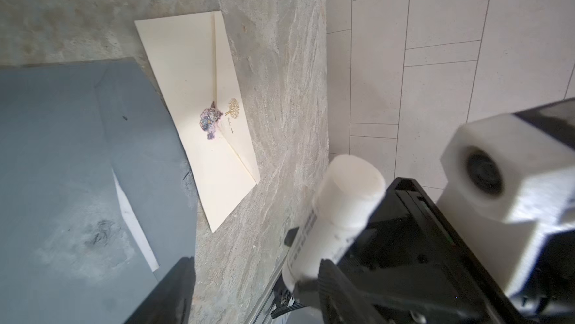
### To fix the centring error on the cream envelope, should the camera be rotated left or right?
left

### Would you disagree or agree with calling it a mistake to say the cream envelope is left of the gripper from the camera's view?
disagree

